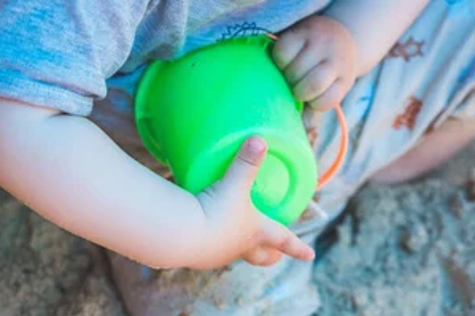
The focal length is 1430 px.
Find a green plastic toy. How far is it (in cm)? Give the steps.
Position in the image: (226, 118)
Opposite edges: (150, 65), (318, 184)
Apparent size = sqrt((318 - 150)**2 + (184 - 65)**2) = 206 px
True size ~ 13.0 cm
Depth = focal length * true size / apparent size = 1430 * 13.0 / 206 = 90.2 cm
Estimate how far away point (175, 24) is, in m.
0.91
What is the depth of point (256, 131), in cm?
87.4
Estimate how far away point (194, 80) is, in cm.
91.2
